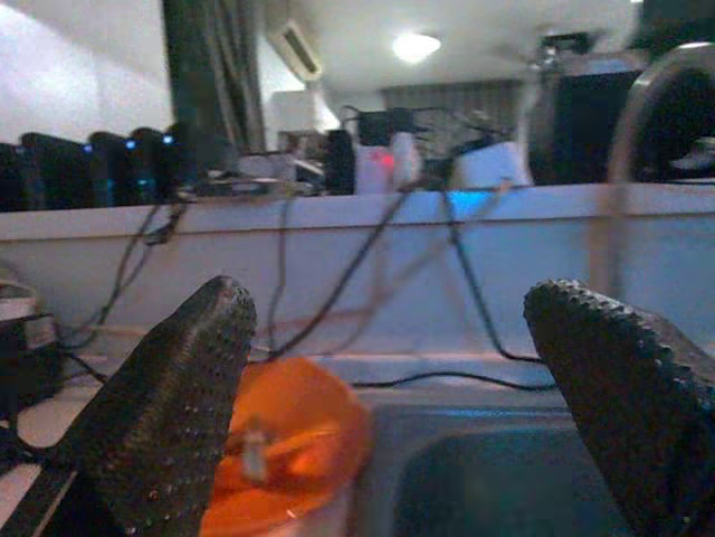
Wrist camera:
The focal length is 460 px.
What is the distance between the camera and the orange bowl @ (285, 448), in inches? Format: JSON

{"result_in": 12}

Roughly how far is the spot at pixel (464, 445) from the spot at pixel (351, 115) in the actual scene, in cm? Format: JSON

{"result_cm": 41}

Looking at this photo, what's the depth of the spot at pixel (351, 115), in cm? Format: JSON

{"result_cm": 57}

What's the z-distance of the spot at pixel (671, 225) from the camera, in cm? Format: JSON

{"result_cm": 48}

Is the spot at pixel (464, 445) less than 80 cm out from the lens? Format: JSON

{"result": true}

